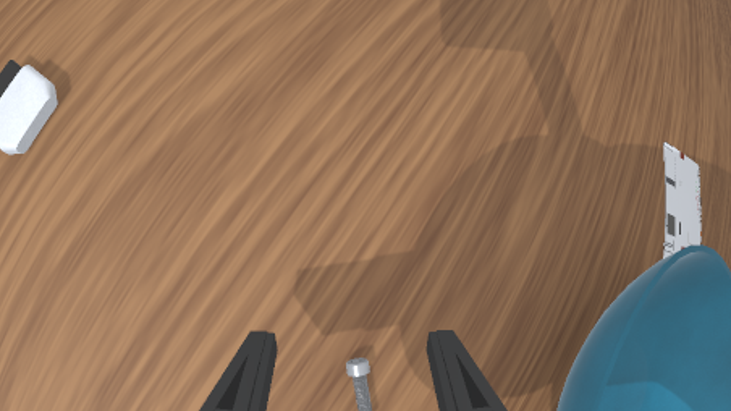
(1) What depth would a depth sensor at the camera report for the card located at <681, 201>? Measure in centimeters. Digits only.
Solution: 19.6
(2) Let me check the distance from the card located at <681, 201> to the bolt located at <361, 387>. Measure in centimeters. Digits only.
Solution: 22.9
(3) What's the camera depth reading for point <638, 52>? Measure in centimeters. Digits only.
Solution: 20.5
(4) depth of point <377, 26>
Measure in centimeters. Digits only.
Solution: 14.9
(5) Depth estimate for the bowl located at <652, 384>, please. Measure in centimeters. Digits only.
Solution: 16.5
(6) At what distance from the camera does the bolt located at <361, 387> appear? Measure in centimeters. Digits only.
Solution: 12.2
